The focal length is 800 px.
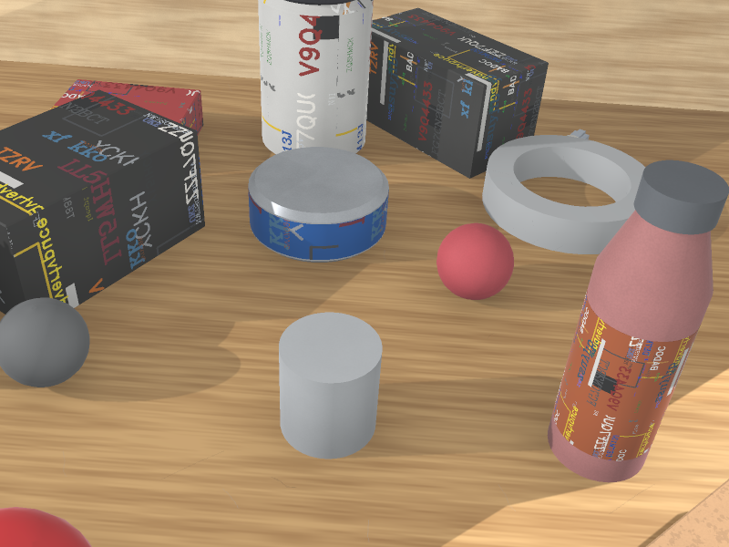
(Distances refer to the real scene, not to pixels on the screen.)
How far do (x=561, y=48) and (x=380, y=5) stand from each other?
17.7cm

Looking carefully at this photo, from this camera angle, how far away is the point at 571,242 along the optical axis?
49.1cm

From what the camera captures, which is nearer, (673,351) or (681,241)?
(681,241)

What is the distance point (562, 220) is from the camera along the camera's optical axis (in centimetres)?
48.3

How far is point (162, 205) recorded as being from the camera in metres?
0.458

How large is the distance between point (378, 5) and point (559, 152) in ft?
0.916

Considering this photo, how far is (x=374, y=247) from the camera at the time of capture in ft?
1.608

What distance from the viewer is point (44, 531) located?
26.2cm

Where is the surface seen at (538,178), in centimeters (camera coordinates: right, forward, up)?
(12.2, 56.6, 6.7)

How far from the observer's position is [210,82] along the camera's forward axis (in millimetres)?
663

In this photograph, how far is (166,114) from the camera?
551mm

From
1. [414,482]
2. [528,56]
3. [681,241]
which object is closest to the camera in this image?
[681,241]

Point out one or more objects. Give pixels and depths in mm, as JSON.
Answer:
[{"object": "can", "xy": [318, 204], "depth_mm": 461}, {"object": "box", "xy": [92, 197], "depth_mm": 411}, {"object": "ball", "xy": [475, 261], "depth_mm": 426}]

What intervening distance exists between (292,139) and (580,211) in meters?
0.196

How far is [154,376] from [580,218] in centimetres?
26.3

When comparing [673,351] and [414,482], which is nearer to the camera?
[673,351]

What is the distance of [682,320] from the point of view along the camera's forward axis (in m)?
0.300

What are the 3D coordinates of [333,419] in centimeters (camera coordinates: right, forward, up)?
(-1.3, 34.4, -6.3)
